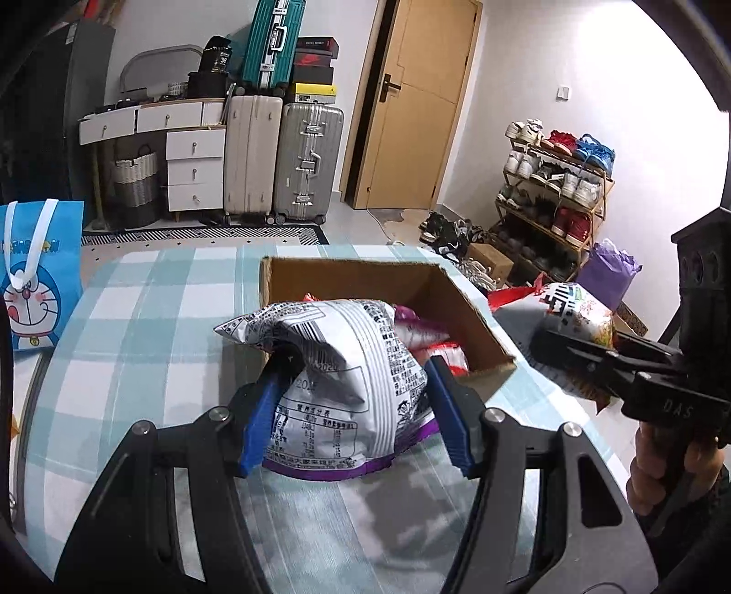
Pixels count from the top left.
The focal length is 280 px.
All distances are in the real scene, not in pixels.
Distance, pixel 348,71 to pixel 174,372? approx. 2152 millimeters
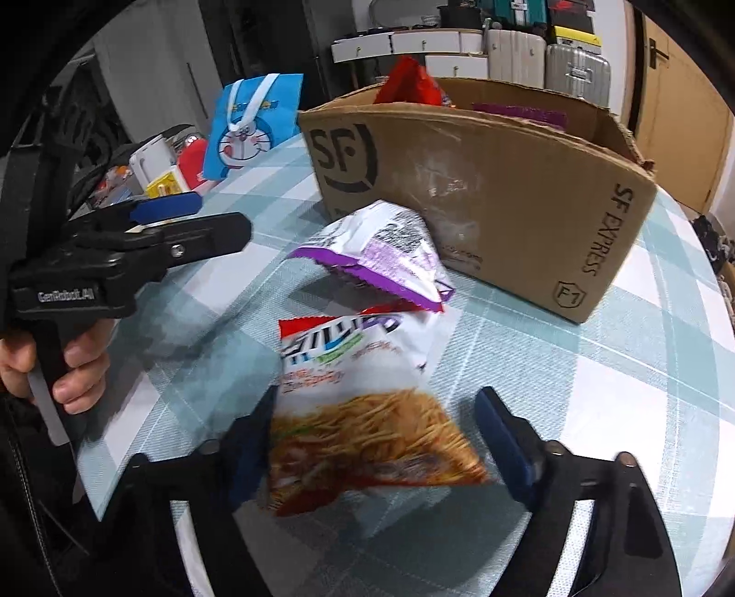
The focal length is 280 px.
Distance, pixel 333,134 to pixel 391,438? approx. 159 millimeters
